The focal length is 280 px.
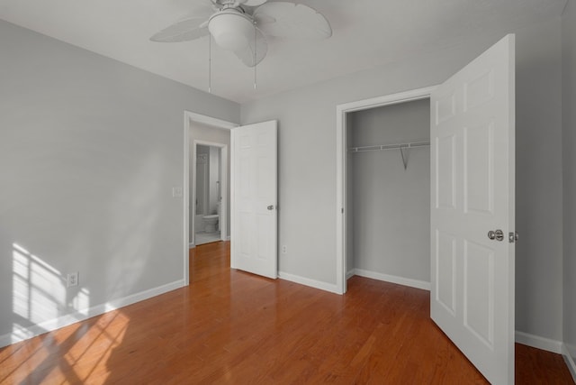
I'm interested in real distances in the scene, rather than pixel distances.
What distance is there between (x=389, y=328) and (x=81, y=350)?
2.45m

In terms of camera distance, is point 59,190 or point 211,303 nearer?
point 59,190

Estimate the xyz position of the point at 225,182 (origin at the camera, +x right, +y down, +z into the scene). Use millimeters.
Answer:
(-1399, -221, 6191)

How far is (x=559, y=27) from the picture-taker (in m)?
2.09

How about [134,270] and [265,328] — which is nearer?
[265,328]

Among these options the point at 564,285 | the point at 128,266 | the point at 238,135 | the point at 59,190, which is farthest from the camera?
the point at 238,135

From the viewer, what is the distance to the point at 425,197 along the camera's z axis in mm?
3332

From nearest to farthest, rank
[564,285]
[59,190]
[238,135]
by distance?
[564,285], [59,190], [238,135]

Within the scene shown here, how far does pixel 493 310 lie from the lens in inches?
67.6

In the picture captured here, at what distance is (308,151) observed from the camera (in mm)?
3482

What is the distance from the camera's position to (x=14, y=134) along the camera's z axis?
2.18 meters

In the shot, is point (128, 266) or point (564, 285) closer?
point (564, 285)

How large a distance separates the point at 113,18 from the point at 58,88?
848 mm

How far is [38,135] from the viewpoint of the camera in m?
2.30

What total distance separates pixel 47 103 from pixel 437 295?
371 centimetres

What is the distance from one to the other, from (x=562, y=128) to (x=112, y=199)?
153 inches

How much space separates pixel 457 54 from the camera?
2496mm

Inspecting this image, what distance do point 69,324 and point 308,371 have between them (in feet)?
7.15

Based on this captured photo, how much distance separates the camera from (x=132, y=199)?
2941 millimetres

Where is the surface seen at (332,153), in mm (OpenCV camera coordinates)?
(525, -456, 3266)

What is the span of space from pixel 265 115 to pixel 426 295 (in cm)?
303

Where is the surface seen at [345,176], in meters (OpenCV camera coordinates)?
(0.66, -0.19, 3.21)

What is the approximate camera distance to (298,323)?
2.50m
